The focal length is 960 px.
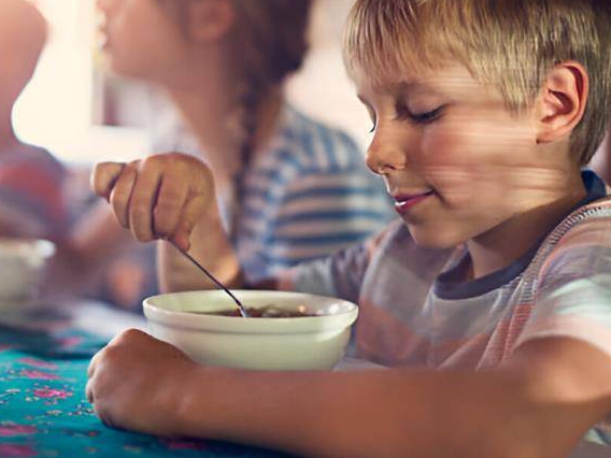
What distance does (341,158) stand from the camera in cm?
140

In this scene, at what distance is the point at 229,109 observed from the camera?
5.18 feet

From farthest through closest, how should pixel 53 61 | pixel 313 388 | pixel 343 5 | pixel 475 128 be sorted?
1. pixel 53 61
2. pixel 343 5
3. pixel 475 128
4. pixel 313 388

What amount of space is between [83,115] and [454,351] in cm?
280

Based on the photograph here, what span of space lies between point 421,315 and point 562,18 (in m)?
0.30

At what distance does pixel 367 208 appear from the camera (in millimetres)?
1358

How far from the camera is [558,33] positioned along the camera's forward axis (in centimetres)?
72

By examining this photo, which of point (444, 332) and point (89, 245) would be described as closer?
point (444, 332)

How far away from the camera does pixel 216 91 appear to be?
1.60 m

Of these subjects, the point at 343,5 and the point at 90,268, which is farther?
the point at 343,5

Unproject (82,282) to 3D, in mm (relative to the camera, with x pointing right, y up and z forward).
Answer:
(-348, -83, 1494)

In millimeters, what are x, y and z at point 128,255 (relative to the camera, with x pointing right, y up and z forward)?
(-330, -49, 1789)

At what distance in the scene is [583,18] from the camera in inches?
28.9

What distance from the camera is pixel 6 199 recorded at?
1735 millimetres

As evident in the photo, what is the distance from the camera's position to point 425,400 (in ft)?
1.63

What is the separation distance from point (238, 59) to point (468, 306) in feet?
2.94

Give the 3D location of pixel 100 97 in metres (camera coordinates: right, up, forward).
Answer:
(-0.74, 0.48, 3.44)

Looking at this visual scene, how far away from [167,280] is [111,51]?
0.63 meters

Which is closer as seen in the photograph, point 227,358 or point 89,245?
point 227,358

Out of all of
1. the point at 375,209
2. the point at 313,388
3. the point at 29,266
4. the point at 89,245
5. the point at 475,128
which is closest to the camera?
the point at 313,388

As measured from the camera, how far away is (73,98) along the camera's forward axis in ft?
10.9

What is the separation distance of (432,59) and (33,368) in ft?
1.23

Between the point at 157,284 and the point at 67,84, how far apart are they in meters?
2.20
